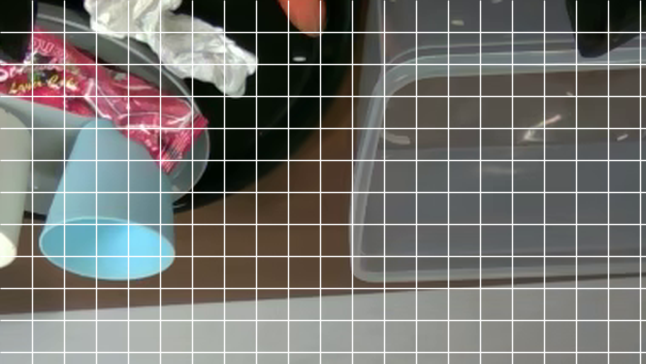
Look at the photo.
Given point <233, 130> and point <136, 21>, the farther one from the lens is point <233, 130>.
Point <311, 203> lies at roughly 45.6 centimeters from the camera.
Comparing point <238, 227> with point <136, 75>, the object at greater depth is point <238, 227>.
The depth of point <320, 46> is 31.4 centimeters.
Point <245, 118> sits 36.1 centimeters from the camera.
